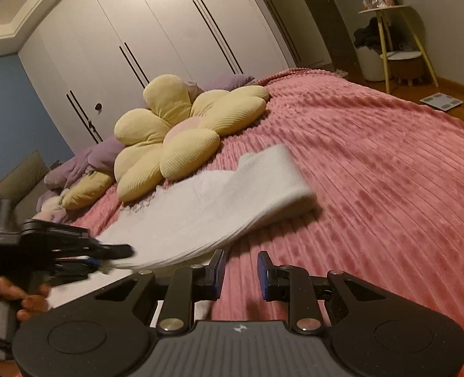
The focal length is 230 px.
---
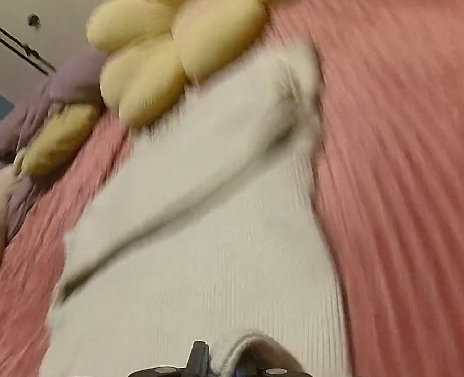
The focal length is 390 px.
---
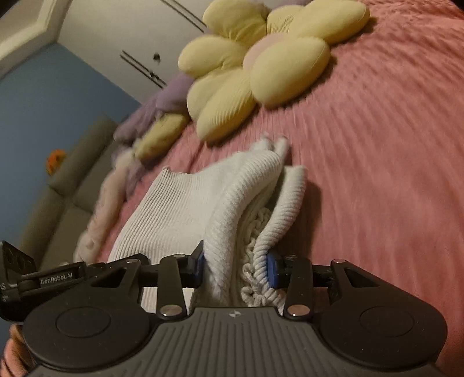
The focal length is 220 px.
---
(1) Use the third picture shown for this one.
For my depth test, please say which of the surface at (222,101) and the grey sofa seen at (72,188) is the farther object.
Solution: the grey sofa seen at (72,188)
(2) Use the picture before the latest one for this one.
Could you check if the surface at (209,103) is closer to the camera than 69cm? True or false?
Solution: true
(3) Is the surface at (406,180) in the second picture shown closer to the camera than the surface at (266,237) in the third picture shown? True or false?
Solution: false
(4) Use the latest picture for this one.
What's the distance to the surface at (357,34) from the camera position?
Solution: ~23.5cm
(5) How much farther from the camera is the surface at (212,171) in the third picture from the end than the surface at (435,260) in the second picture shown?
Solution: 22.3cm
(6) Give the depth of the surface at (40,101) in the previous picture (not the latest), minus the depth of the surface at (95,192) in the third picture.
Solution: -22.7cm
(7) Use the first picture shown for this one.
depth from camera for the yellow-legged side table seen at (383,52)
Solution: ~124.7cm
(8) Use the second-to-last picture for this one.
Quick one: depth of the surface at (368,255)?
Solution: ~20.3cm
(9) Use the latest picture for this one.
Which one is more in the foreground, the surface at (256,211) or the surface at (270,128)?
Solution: the surface at (256,211)
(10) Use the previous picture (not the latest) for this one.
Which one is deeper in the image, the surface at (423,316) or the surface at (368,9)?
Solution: the surface at (368,9)
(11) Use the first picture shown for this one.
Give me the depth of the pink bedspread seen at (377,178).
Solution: ~20.7cm
